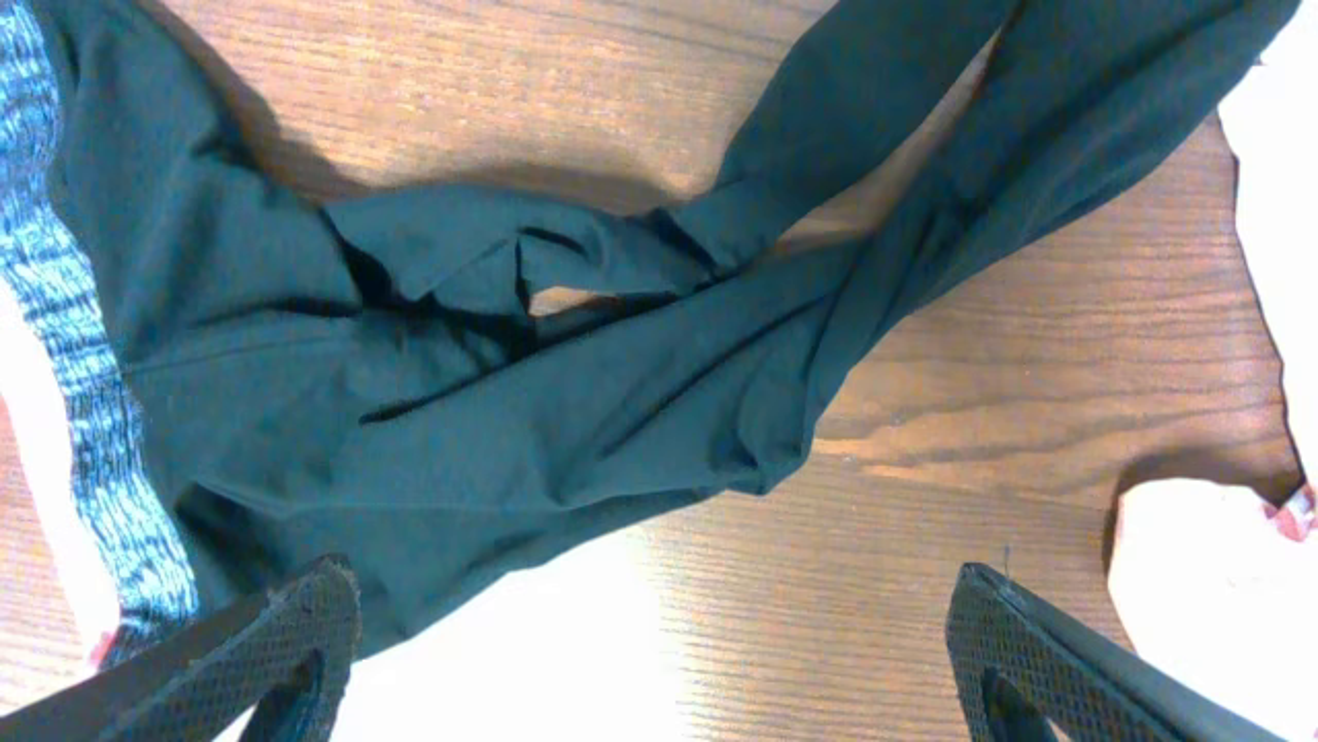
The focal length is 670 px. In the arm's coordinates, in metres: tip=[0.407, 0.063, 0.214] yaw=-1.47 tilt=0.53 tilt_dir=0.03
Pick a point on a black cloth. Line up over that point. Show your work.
Black cloth: at (423, 431)
Where the gripper would land: (634, 490)
Offset right in the picture ≈ -0.091 m
Offset up in the picture ≈ 0.025 m
Picture right, in the arm's axes = (cos(yaw), sin(yaw)) = (cos(-1.47), sin(-1.47)) = (0.101, -0.995)
Picture up, in the arm's axes = (-sin(yaw), cos(yaw)) = (0.995, 0.101)
Move = offset right × picture right + offset up × picture up = -0.091 × (0.101, -0.995) + 0.025 × (0.995, 0.101) = (0.016, 0.093) m
Target = tip + move = (0.407, 0.063) + (0.016, 0.093) = (0.423, 0.156) m
Distance to move = √(0.016² + 0.093²) = 0.094 m
Already lined up (within 0.02 m)? 0.094 ≥ 0.02, so no
